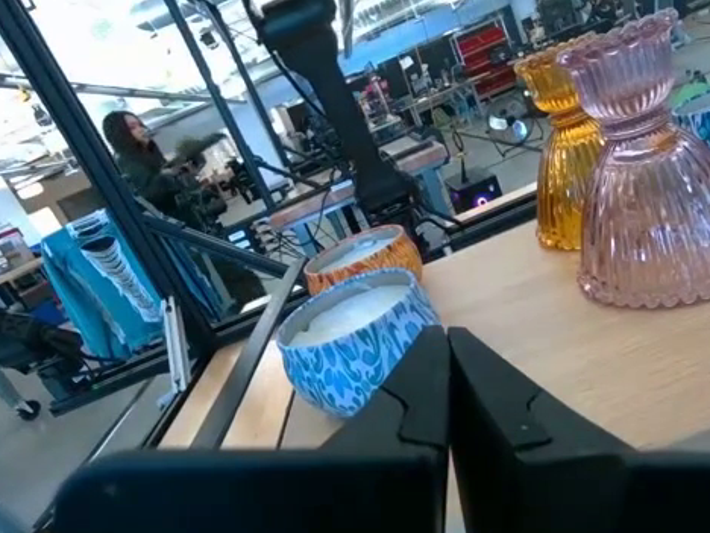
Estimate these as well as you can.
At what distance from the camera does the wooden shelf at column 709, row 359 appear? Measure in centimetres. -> Its depth is about 13.1 centimetres.
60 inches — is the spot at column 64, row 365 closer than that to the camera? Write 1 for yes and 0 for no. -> 1
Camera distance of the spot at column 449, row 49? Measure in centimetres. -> 350.1 centimetres, roughly.
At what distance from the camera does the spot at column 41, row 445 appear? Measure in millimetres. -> The depth is 3279 millimetres.
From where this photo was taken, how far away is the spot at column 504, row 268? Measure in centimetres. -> It's 25.1 centimetres away.
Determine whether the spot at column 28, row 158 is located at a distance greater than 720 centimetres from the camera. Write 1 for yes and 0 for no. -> 0
